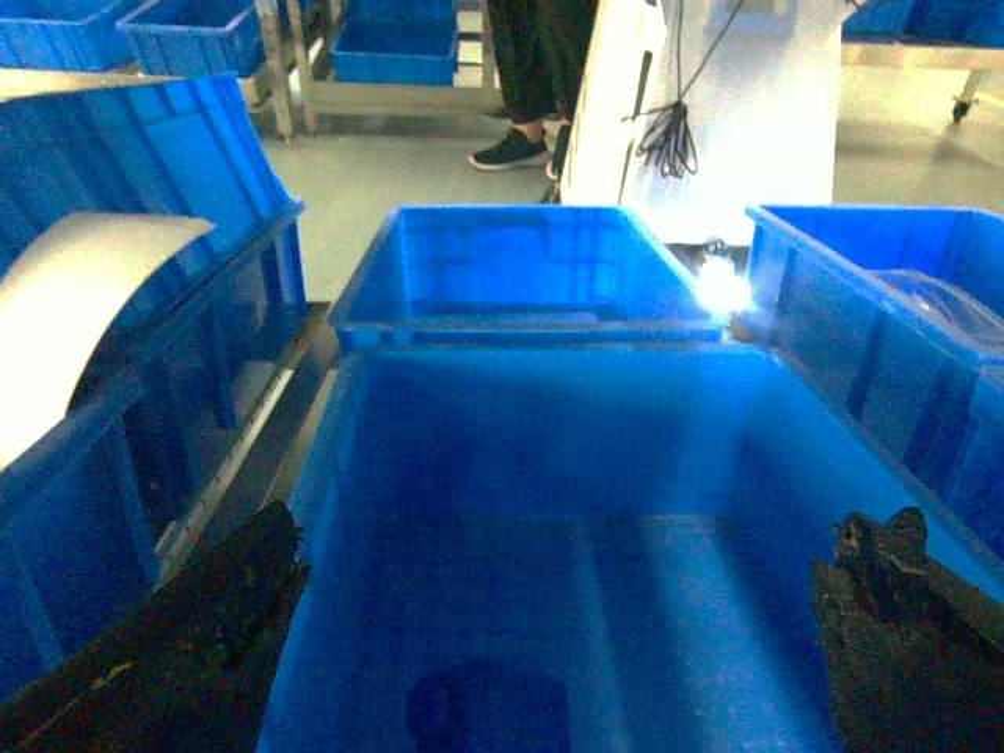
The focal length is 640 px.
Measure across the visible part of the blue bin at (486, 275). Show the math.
Physical size ≈ 31.8 cm
Opposite edges: (350, 280), (684, 269)
Apparent size = √((684 − 350)² + (280 − 269)²) = 334 px
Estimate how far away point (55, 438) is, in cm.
34.1
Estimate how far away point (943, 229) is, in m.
0.907
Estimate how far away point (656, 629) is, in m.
0.442
